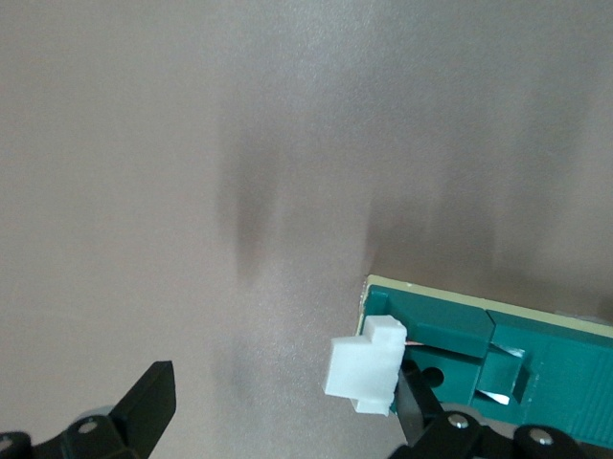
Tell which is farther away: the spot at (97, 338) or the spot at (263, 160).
It would be the spot at (97, 338).

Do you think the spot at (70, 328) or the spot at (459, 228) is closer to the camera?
The spot at (459, 228), I think.

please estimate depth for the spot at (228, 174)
The spot at (228, 174) sits about 187 millimetres away.

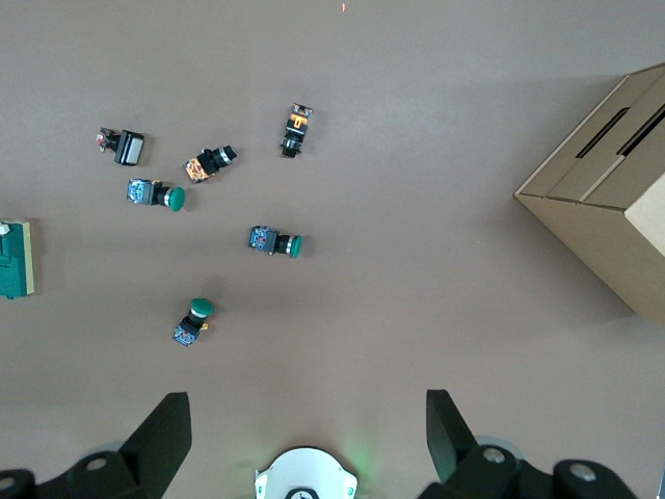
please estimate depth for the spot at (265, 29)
The spot at (265, 29) sits about 591 millimetres away.

